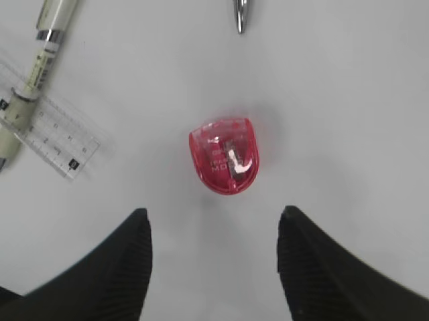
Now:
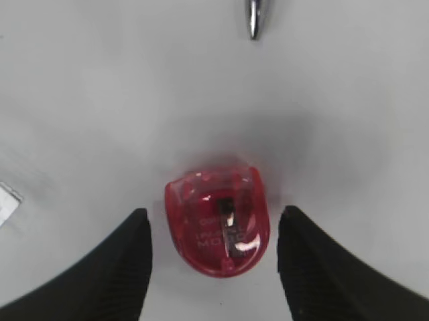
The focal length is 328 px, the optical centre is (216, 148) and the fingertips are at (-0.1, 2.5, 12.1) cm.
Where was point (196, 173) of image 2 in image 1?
[209, 123]
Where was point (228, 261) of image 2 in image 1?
[233, 181]
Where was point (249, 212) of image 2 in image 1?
[244, 147]
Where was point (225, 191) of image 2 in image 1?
[228, 134]
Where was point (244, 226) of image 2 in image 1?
[242, 155]
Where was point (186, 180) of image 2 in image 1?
[202, 129]
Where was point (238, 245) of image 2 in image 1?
[239, 168]
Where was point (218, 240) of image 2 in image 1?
[225, 165]
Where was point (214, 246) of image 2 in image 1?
[222, 170]
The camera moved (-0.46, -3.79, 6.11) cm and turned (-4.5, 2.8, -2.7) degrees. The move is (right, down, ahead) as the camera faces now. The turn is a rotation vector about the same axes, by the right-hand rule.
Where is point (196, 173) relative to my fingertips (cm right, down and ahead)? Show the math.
Match in image 1: (209, 123)
Lens distortion: small
Corrected for the turn = (209, 123) rotated by (4.5, -2.8, 2.7) degrees = (195, 96)
Parallax in y = 96 - 173 = -77 px
Pixels from centre = 96 - 148 = -52 px
Depth = (focal length * move down - pixels from centre * move ahead) / parallax = (328 * (-3.79) - (-52) * 6.11) / (-77) = (-1243.12 - (-317.72)) / (-77) = -925.4 / (-77) = 12.0 cm
Right of the camera = (x - centre x) * depth / focal length = (196 - 216) * 12.0 / 328 = -0.7 cm
Down from the camera = (y - centre y) * depth / focal length = (173 - 148) * 12.0 / 328 = 0.9 cm
Offset = (right, down, depth) - fingertips = (-0.7, 0.9, 12.0) - (-0.1, 2.5, 12.1) = (-0.6, -1.6, -0.1) cm
Would closing now pinch that exact spot? maybe
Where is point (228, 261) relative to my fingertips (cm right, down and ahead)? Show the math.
Match in image 1: (233, 181)
Lens distortion: small
Corrected for the turn = (233, 181) rotated by (4.5, -2.8, 2.7) degrees = (216, 155)
Parallax in y = 155 - 261 = -106 px
Pixels from centre = 155 - 148 = 7 px
Depth = (focal length * move down - pixels from centre * move ahead) / parallax = (328 * (-3.79) - 7 * 6.11) / (-106) = (-1243.12 - 42.77) / (-106) = -1285.89 / (-106) = 12.1 cm
Right of the camera = (x - centre x) * depth / focal length = (228 - 216) * 12.1 / 328 = 0.4 cm
Down from the camera = (y - centre y) * depth / focal length = (261 - 148) * 12.1 / 328 = 4.2 cm
Offset = (right, down, depth) - fingertips = (0.4, 4.2, 12.1) - (-0.1, 2.5, 12.1) = (0.5, 1.7, 0.0) cm
Would closing now pinch that exact spot? maybe
